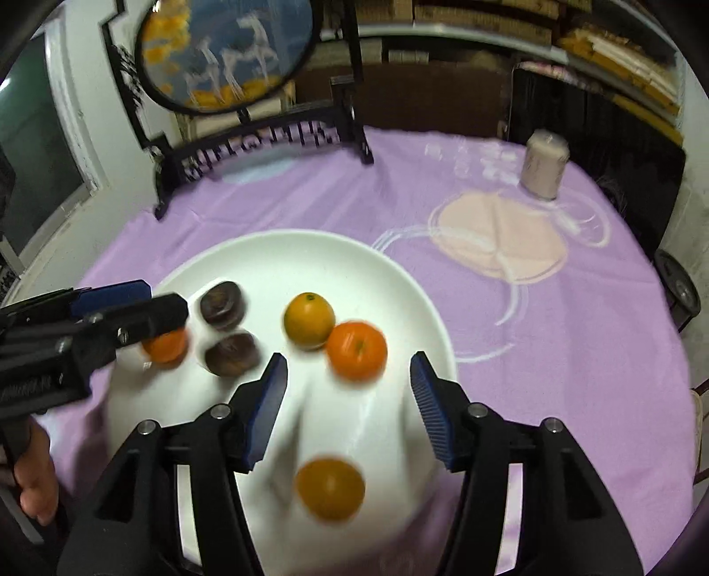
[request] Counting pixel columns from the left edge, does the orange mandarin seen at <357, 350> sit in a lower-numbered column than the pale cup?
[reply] yes
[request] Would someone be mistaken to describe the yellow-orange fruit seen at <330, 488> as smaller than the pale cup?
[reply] no
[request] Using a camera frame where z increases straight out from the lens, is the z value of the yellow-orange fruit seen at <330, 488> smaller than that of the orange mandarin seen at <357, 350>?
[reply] yes
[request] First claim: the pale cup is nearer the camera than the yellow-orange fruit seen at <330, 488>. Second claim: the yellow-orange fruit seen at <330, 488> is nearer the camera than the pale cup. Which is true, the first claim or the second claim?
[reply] the second claim
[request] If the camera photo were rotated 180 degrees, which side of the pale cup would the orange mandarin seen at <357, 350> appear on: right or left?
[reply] right
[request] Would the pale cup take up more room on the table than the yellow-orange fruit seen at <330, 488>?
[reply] yes
